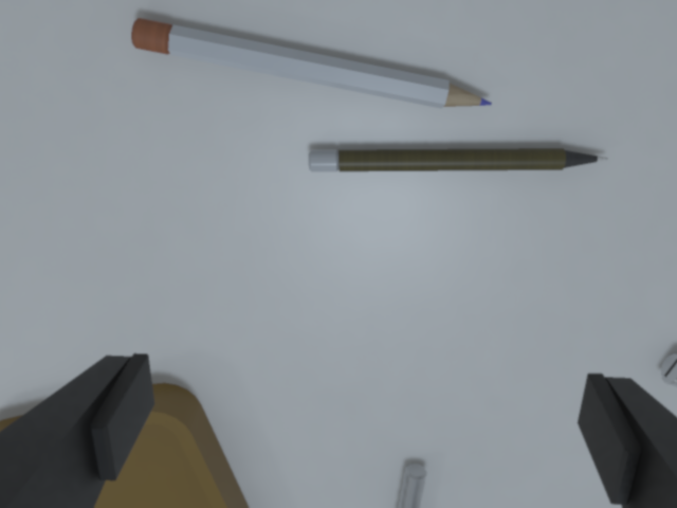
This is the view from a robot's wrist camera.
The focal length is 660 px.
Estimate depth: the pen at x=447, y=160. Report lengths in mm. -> 257
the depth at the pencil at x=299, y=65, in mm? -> 241
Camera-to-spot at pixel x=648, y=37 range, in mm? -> 244
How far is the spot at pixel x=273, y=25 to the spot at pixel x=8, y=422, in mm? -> 228
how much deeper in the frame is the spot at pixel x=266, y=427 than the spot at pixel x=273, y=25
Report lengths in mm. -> 80
